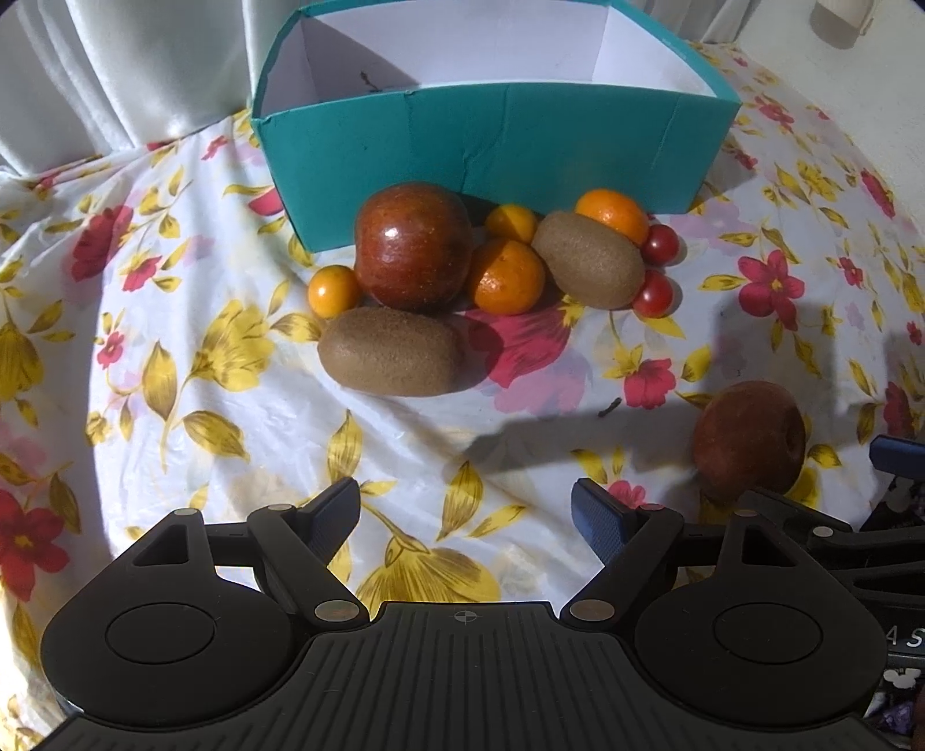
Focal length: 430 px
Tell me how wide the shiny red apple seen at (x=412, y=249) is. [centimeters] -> roughly 6 cm
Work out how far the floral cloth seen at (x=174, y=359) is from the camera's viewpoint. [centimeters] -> Close to 23 cm.
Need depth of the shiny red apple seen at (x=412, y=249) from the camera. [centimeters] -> I'd estimate 19 cm.
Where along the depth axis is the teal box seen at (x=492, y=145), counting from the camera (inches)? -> I'd estimate 8 in.
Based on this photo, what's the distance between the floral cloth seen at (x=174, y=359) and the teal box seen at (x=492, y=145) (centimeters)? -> 23 cm
